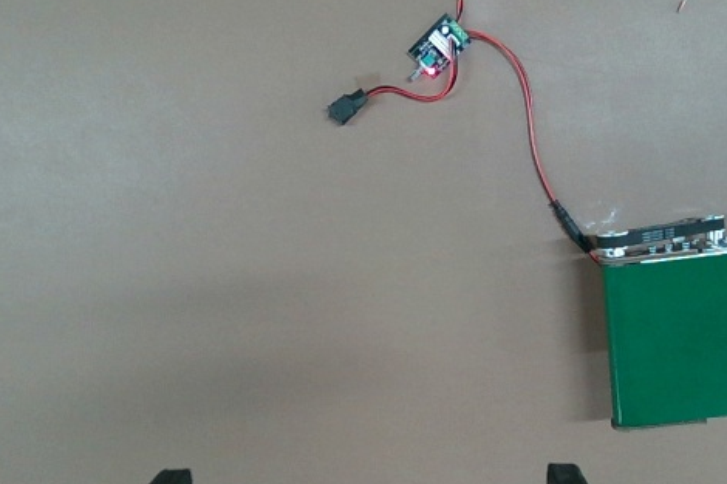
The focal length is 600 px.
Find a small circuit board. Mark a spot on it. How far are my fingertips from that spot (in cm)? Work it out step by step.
Where the fingertips would meet: at (374, 480), depth ≈ 16.4 cm
Small circuit board: at (435, 50), depth ≈ 54.9 cm
Ahead = object depth − fingertip depth = 54.9 − 16.4 = 38.5 cm
Right of the fingertips ≈ 3.2 cm
Down from the fingertips ≈ -24.9 cm
Distance = √(ahead² + right² + down²) = √(38.5² + 3.2² + (-24.9)²) = 46.0 cm
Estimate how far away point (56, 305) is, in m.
0.602
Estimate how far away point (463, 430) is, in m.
0.612
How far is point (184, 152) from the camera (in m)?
0.577
